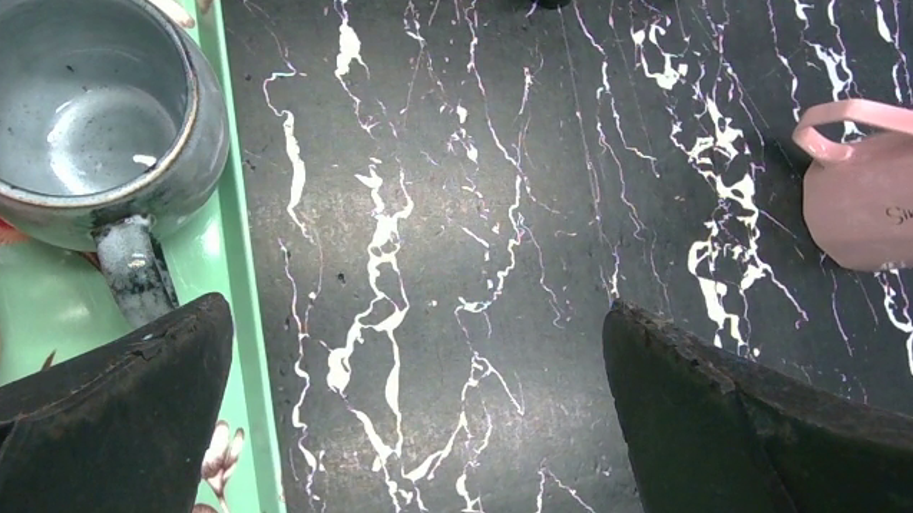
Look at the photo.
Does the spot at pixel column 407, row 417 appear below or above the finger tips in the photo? below
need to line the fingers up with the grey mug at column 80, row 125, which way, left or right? left
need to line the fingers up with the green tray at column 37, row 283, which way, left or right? left
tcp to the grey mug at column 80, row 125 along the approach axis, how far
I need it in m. 0.130 m
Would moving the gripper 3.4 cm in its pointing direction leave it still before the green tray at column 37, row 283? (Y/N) Y
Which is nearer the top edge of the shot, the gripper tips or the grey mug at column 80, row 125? the grey mug at column 80, row 125
